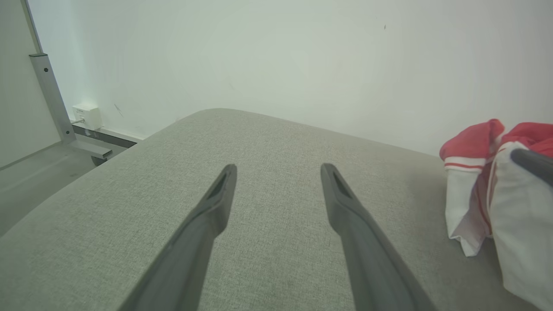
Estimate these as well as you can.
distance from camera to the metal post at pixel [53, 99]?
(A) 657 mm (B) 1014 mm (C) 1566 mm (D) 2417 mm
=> A
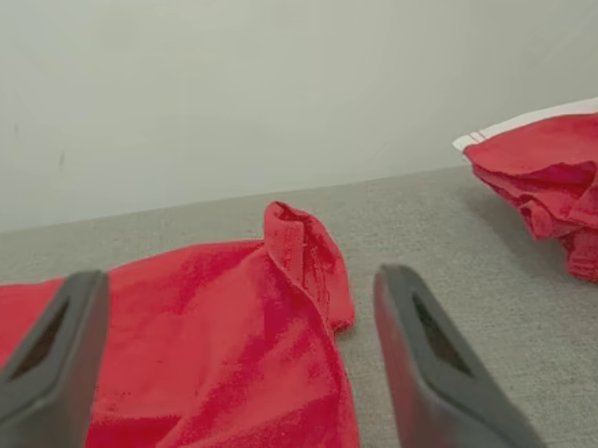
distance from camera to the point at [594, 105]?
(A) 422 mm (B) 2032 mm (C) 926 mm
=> A
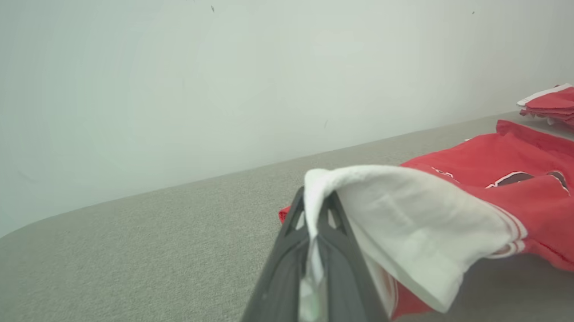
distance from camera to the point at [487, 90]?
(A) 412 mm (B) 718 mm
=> B
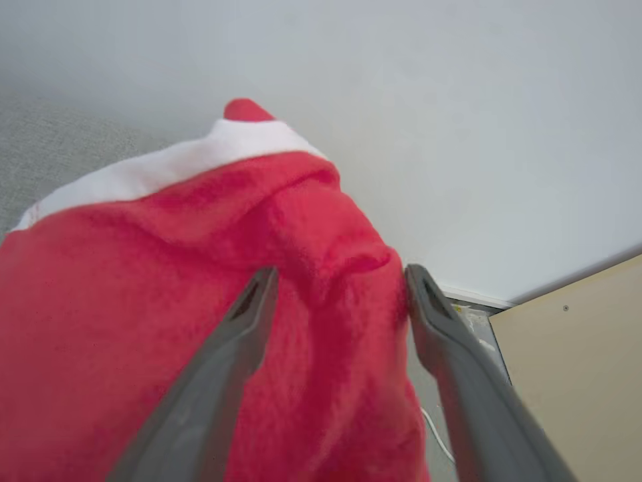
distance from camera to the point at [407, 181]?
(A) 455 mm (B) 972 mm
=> A
